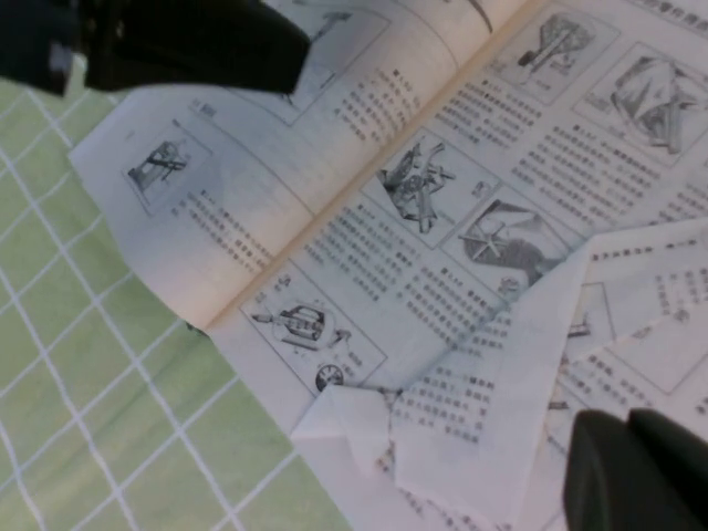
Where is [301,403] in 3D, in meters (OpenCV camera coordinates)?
(-0.021, 0.052, 0.283)

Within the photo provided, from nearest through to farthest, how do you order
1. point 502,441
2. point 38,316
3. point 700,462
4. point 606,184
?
point 700,462 → point 502,441 → point 606,184 → point 38,316

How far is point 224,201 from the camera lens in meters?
0.343

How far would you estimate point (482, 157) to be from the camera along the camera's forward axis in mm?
303

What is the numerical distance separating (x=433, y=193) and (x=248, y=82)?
9.7 cm

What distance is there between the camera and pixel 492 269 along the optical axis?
0.918ft

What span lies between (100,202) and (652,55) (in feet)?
0.974

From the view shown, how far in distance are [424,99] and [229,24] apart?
115 millimetres

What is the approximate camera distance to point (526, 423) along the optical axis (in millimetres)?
248

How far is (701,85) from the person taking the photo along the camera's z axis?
284 mm

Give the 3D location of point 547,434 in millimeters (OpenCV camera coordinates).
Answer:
(71, 56, 244)

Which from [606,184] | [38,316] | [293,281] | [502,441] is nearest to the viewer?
[502,441]

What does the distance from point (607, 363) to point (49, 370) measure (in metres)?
0.277

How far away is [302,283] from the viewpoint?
30.7 cm

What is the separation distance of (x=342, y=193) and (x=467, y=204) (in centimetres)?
6.2

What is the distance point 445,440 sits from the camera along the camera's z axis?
255 millimetres

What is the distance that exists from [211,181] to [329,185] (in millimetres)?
71

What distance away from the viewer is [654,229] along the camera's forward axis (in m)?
0.264

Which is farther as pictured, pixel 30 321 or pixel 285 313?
pixel 30 321

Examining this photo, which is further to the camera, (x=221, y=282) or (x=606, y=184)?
(x=221, y=282)

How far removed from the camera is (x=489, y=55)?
325mm

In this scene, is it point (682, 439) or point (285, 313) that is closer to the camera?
point (682, 439)

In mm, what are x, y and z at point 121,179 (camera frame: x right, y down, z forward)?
(-134, -58, 391)
